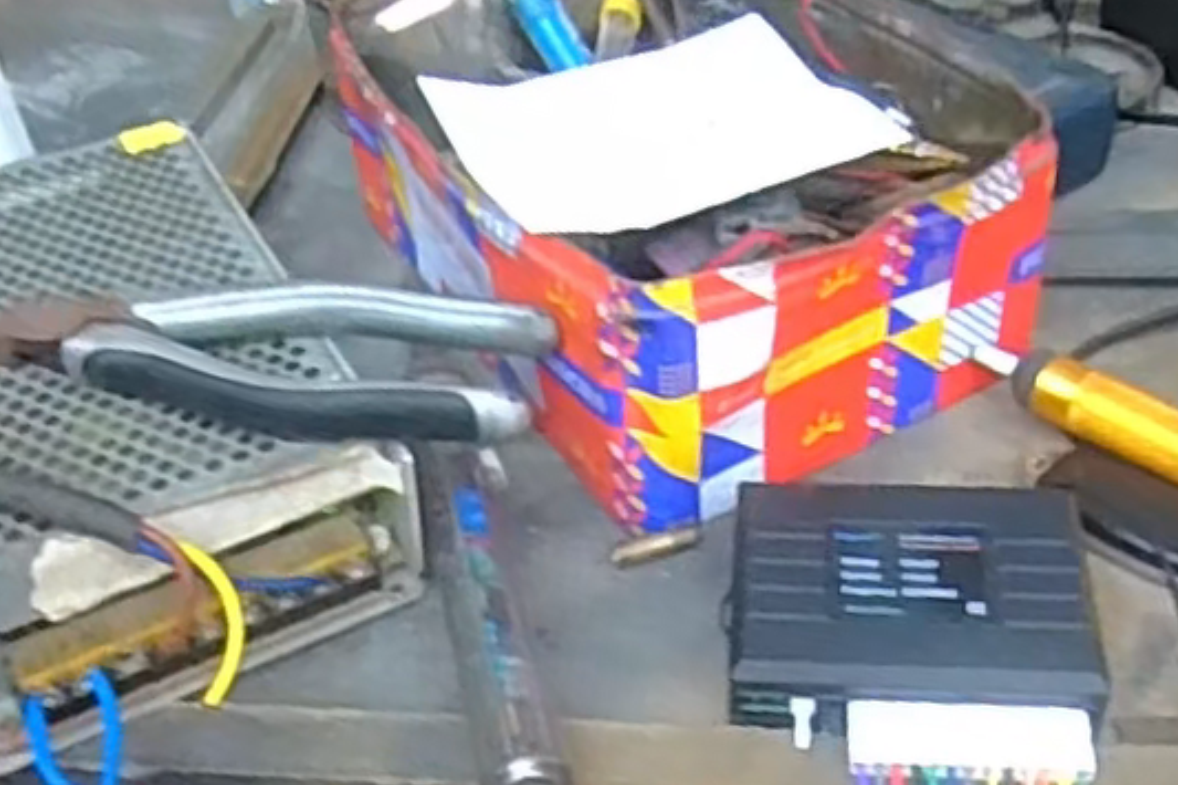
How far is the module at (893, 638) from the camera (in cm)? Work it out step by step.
Edges: (726, 638), (1100, 638)
Actual size ≈ 9.0 cm
Size in pixels = 1100 - 726 = 374 px
Focal length ≈ 1340 px
Depth = focal length · actual size / size in pixels = 1340 · 9.0 / 374 = 32.2 cm
